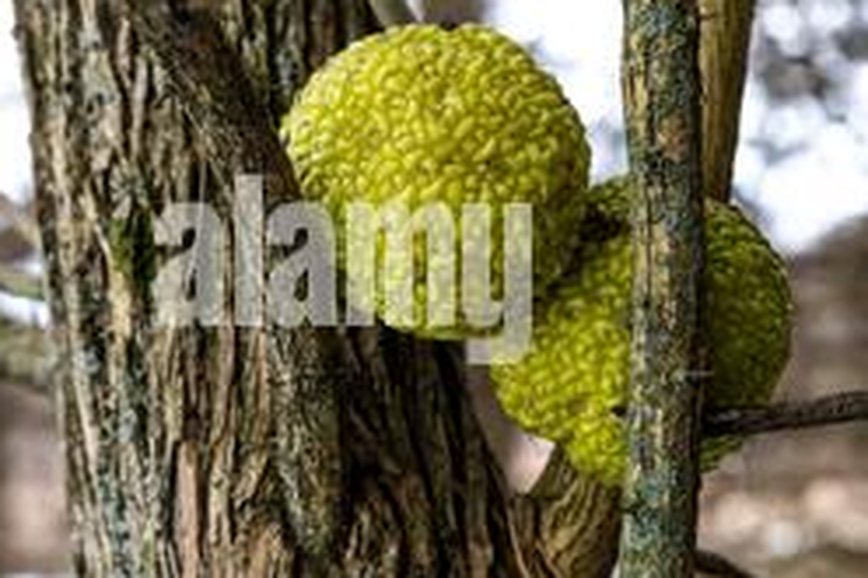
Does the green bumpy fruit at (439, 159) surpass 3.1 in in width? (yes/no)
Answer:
Yes
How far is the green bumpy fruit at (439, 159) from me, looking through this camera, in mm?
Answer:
The depth is 901 mm.
